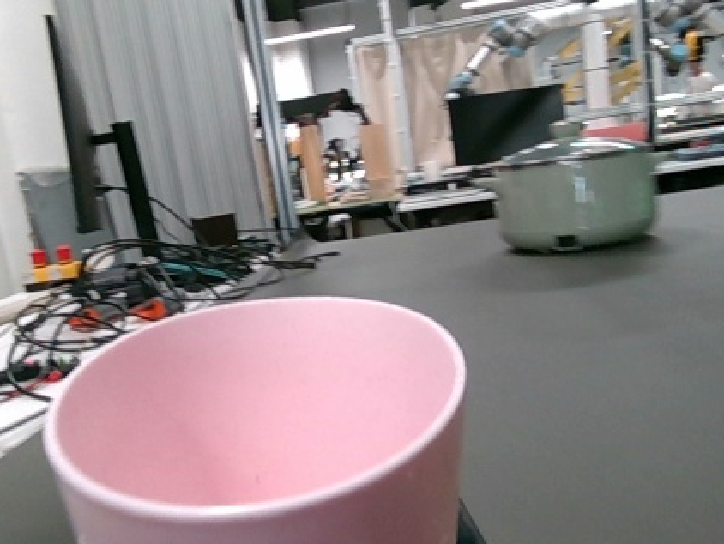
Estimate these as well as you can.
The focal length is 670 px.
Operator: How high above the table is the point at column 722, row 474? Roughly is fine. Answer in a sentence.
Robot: Its height is 0.00 meters.
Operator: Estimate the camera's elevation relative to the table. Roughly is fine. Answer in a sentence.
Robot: It's 0.18 meters up.
